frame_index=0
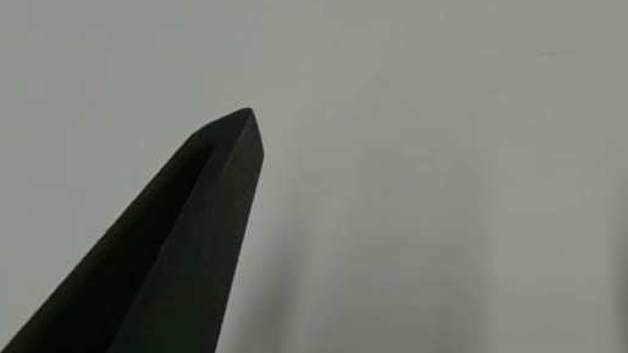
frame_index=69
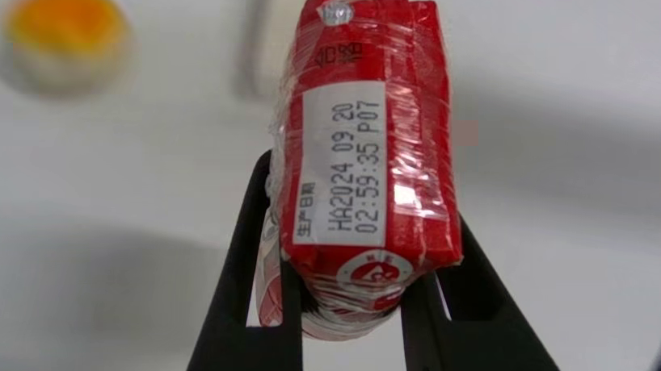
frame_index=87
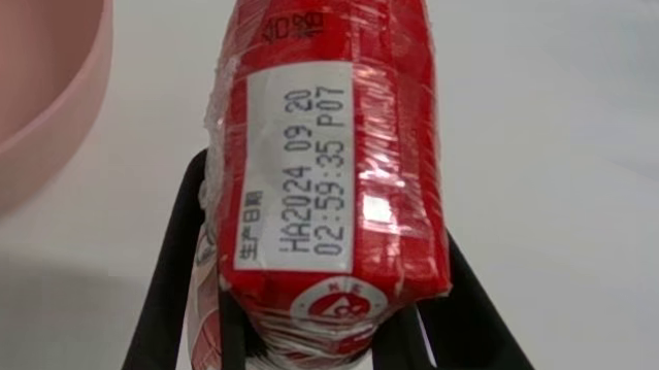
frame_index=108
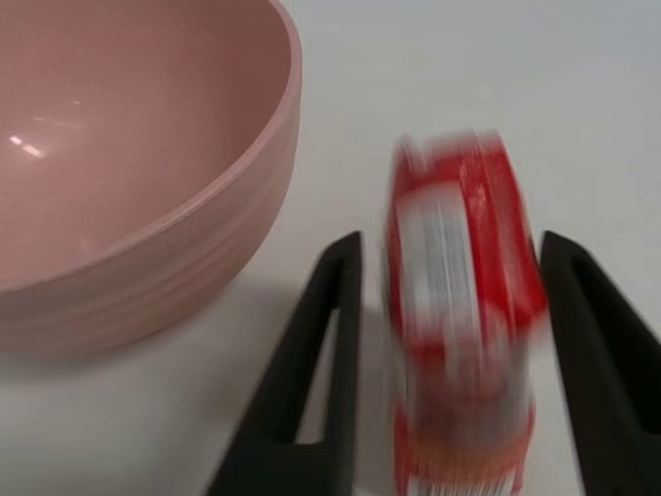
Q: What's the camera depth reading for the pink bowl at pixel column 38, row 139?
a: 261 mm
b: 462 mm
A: a
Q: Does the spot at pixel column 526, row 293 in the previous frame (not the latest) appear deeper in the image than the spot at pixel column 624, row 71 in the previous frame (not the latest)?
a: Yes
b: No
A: b
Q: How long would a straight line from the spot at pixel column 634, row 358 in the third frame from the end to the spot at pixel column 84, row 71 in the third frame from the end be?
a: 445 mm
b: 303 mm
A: b
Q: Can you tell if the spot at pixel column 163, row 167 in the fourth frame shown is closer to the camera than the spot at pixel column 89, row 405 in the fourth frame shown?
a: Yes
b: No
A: b
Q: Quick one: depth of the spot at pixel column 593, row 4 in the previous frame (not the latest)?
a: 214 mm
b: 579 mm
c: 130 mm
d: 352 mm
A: d
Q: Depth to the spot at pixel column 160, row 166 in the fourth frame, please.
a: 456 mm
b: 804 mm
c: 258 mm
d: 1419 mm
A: c
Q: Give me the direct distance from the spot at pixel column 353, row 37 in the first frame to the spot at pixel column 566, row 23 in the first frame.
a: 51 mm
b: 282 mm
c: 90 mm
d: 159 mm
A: c
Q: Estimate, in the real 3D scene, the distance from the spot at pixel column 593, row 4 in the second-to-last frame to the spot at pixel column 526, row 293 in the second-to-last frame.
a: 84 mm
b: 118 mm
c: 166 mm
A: c
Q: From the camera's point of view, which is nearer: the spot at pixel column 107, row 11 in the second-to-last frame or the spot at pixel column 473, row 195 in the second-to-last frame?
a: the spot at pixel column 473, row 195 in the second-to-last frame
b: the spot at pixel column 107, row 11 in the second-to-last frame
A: b
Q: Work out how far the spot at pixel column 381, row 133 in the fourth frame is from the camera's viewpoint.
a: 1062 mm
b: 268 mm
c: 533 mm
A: b
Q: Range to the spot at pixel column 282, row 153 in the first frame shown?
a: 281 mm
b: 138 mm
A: a
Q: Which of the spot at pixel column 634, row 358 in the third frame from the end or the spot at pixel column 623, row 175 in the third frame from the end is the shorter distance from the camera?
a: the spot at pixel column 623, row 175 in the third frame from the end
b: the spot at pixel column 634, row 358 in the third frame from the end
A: b
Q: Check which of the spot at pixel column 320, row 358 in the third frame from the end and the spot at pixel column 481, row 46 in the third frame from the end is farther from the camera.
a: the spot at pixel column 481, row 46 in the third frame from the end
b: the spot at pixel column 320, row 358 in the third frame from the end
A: a
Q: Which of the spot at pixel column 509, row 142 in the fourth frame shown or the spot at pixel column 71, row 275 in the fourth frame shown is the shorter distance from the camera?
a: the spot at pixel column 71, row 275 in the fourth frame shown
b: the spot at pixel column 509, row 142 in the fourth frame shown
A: a
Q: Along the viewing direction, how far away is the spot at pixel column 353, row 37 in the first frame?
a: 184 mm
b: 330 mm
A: b
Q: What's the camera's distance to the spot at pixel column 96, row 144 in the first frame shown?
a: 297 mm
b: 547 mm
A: a
